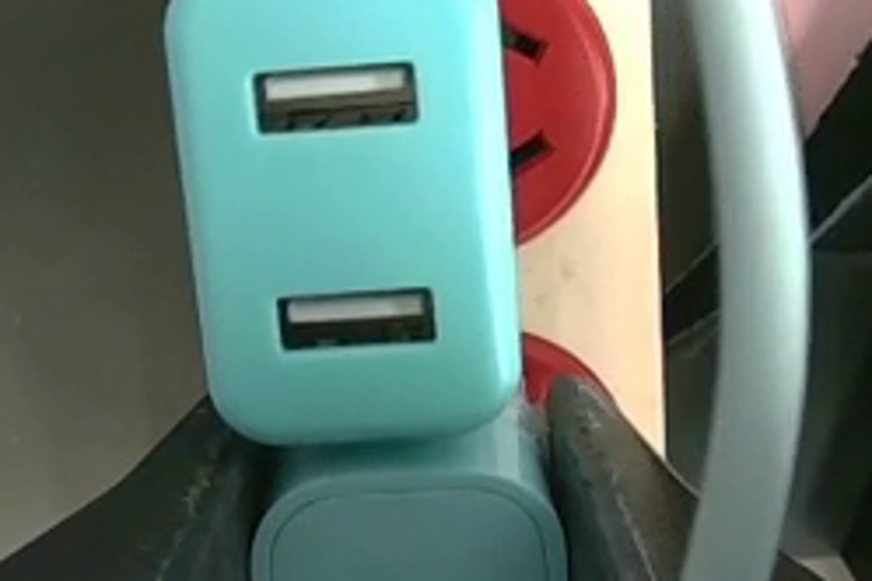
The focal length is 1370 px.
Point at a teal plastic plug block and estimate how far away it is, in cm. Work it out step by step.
Pixel: (334, 47)
Endpoints: (183, 196), (504, 167)
Size in pixels = √((504 - 183)² + (196 - 167)²) = 322 px
Actual size ≈ 2.5 cm
Distance = focal length × actual size / size in pixels = 1370 × 2.5 / 322 = 10.6 cm
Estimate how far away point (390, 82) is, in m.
0.11
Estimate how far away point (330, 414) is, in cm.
11.1
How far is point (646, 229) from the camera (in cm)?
15.6
